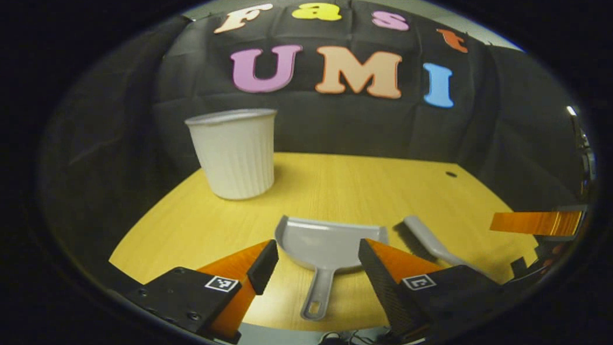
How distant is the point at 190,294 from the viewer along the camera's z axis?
0.051 m

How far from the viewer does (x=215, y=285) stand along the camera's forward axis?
2.47 inches

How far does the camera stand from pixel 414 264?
0.264 feet

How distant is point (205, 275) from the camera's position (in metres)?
0.070

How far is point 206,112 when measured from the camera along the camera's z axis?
1.874 ft

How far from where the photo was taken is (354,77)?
50.6cm

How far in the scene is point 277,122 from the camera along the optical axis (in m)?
0.593

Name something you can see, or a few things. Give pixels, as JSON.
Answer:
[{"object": "grey dustpan", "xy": [326, 248]}, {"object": "white ribbed garbage bin", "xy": [233, 152]}, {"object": "yellow wooden desktop", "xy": [347, 187]}, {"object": "small grey broom", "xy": [428, 243]}]
